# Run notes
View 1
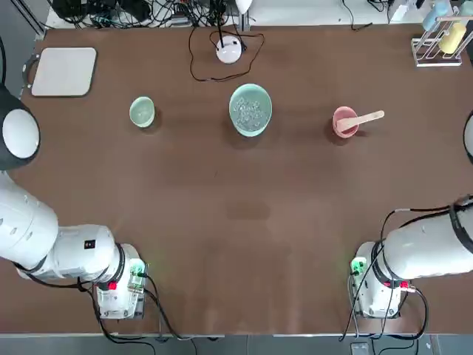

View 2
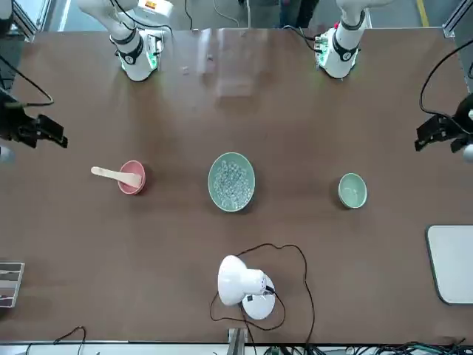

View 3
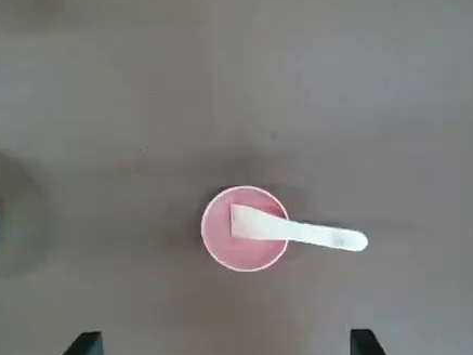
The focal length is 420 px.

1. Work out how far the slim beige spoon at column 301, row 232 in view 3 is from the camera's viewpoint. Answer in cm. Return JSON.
{"result_cm": 54}
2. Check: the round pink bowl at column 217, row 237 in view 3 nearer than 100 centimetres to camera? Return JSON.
{"result": true}
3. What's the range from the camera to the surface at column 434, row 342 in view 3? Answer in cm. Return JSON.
{"result_cm": 62}
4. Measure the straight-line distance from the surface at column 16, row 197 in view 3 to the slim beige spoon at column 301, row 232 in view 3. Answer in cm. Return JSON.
{"result_cm": 44}
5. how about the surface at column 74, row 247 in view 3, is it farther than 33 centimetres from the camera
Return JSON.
{"result": true}
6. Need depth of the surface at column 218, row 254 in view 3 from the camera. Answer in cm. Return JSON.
{"result_cm": 58}
